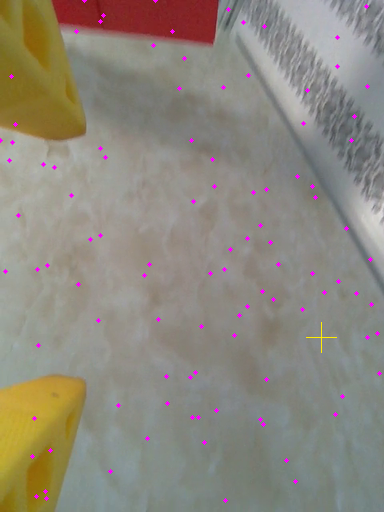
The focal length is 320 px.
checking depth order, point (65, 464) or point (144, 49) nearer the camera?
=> The closer one is point (65, 464).
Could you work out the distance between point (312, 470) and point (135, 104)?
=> Approximately 49.8 cm.
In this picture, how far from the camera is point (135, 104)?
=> Around 47.0 cm.
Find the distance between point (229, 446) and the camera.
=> Approximately 26.2 cm.
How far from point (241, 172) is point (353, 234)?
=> Around 20.9 cm.
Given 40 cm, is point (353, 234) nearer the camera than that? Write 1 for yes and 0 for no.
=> 0
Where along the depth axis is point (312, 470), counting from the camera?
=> That's 27.6 cm.
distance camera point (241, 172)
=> About 47.6 cm.
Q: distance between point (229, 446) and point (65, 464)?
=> Just about 22.4 cm.
